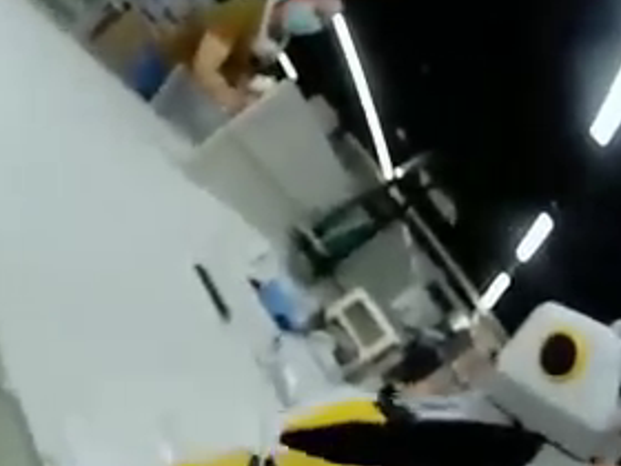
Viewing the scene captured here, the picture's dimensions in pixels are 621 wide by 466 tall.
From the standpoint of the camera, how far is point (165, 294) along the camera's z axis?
60.9 centimetres

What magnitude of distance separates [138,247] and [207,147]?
0.599 metres

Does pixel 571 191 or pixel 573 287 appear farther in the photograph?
pixel 573 287

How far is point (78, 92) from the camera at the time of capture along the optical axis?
0.815 metres

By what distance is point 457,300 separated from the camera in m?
5.365

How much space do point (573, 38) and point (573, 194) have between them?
1.498 meters

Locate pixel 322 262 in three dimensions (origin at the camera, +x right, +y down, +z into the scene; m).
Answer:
(0.059, 0.141, 2.250)

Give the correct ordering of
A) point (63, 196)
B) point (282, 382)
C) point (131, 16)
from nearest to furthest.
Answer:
point (63, 196) → point (282, 382) → point (131, 16)

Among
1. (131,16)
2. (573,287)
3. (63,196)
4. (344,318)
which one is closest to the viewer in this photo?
(63,196)

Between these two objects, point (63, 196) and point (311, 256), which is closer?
point (63, 196)

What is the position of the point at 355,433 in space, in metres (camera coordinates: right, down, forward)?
(0.021, 0.083, 0.185)

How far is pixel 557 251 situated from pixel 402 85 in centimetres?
247.1

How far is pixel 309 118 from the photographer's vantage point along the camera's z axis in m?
1.364

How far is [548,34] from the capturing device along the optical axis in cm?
293.4

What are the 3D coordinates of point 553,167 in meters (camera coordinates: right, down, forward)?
(2.203, -0.599, 3.837)

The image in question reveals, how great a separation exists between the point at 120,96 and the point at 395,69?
174.08 inches

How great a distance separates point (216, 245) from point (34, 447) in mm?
829

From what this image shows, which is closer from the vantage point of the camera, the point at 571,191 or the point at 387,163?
the point at 571,191

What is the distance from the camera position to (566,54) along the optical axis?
9.539 ft

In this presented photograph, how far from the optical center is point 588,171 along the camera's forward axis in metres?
3.407

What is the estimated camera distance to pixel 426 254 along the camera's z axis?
213.30 inches

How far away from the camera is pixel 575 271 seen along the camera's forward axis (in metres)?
4.263

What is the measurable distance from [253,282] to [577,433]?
95.1 cm
